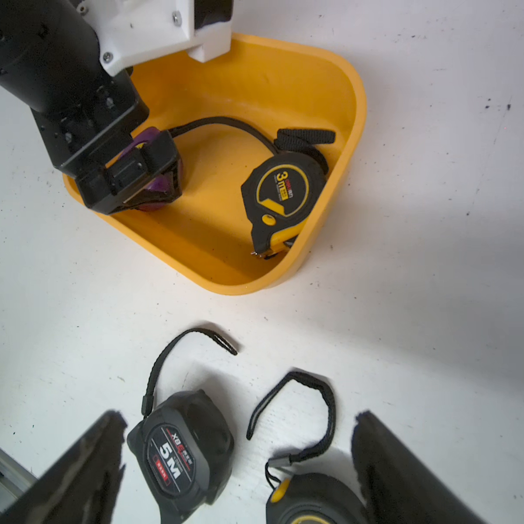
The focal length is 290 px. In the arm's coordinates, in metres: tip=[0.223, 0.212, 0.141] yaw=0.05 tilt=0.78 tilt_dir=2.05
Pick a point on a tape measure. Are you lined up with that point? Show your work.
Tape measure: pixel (181, 442)
Going straight down, the gripper lands at: (302, 377)
Offset right in the image ≈ -0.077 m
Offset up in the image ≈ -0.039 m
Image right, in the arm's axes = (cos(yaw), sin(yaw)) = (cos(0.05), sin(0.05)) = (0.999, 0.050)
Image up, in the arm's axes = (-sin(yaw), cos(yaw)) = (-0.050, 0.999)
Move = offset right × image right + offset up × image up = -0.077 × (0.999, 0.050) + (-0.039) × (-0.050, 0.999) = (-0.075, -0.043) m
New position = tip + move = (0.223, 0.212) + (-0.075, -0.043) = (0.148, 0.169) m
Distance to move = √((-0.075)² + (-0.043)²) = 0.086 m
Lined up (within 0.02 m)? 0.086 ≥ 0.02, so no
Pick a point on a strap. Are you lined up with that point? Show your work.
Strap: pixel (210, 333)
Going straight down, the gripper lands at: (302, 377)
Offset right in the image ≈ -0.074 m
Offset up in the image ≈ 0.029 m
Image right, in the arm's axes = (cos(yaw), sin(yaw)) = (cos(0.05), sin(0.05)) = (0.999, 0.050)
Image up, in the arm's axes = (-sin(yaw), cos(yaw)) = (-0.050, 0.999)
Move = offset right × image right + offset up × image up = -0.074 × (0.999, 0.050) + 0.029 × (-0.050, 0.999) = (-0.075, 0.025) m
New position = tip + move = (0.223, 0.212) + (-0.075, 0.025) = (0.148, 0.237) m
Distance to move = √((-0.075)² + 0.025²) = 0.079 m
Lined up (within 0.02 m)? 0.079 ≥ 0.02, so no
